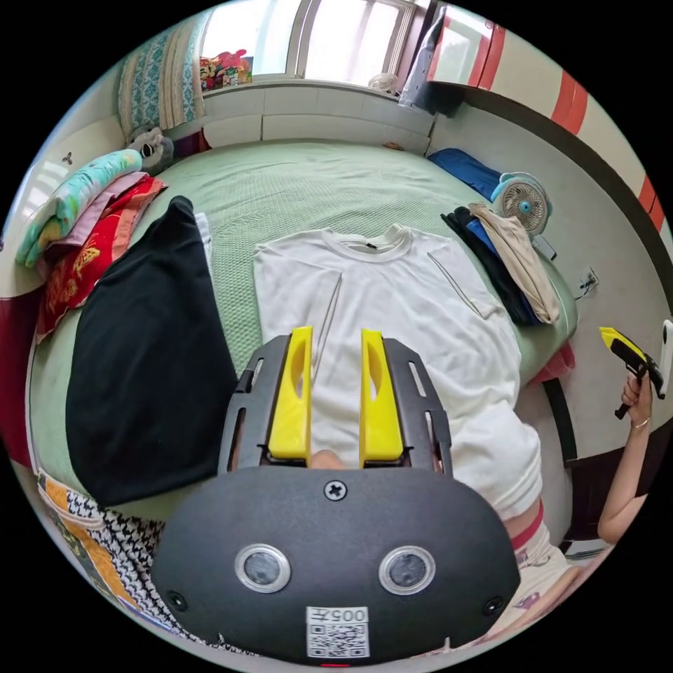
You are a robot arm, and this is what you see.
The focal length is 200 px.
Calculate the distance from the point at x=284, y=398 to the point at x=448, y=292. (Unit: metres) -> 0.375
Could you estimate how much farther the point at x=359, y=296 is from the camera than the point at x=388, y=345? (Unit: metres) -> 0.205
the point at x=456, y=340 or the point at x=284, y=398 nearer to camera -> point at x=284, y=398
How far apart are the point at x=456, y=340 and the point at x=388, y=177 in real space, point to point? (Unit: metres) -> 0.741
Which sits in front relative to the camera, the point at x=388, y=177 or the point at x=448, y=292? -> point at x=448, y=292
